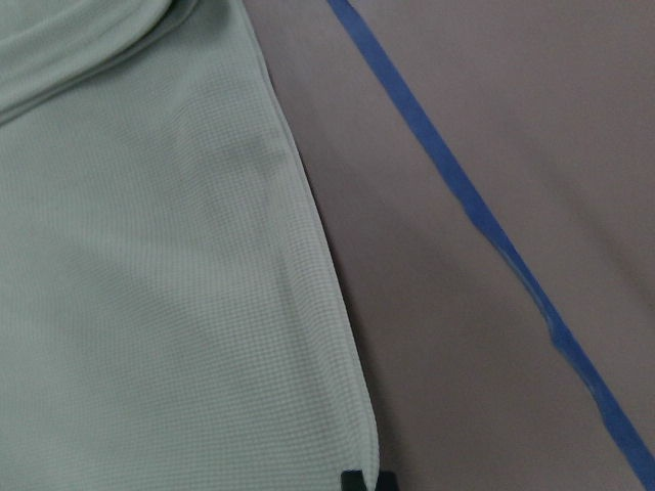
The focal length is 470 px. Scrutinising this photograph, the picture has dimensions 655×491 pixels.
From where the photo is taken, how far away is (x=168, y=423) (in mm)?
232

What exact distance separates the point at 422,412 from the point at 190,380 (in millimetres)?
112

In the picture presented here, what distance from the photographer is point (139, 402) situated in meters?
0.236

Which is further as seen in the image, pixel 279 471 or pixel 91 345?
pixel 91 345

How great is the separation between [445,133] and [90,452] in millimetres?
237

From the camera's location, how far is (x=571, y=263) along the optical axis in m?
0.209

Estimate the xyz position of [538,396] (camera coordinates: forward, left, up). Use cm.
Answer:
(20.8, -9.2, -6.7)

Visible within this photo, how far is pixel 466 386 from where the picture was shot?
213 mm

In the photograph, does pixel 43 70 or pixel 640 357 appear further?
pixel 43 70

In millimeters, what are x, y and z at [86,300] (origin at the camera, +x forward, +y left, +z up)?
(246, 126, -29)

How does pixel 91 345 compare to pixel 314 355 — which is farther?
pixel 91 345

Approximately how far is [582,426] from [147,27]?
28.7 centimetres

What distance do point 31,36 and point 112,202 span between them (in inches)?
4.33

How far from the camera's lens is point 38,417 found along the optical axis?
0.810 feet

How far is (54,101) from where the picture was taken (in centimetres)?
25.8

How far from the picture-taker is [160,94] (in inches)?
9.76

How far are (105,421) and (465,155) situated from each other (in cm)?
22.0

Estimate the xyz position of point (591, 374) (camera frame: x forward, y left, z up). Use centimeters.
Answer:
(20.5, -11.4, -5.7)

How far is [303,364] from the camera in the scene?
212 mm

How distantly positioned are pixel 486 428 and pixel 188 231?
0.555 feet

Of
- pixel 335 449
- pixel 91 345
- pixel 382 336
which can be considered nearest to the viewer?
pixel 335 449

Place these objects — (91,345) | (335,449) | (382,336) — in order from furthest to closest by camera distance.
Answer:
(91,345), (382,336), (335,449)

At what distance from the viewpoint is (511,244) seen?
21.3cm
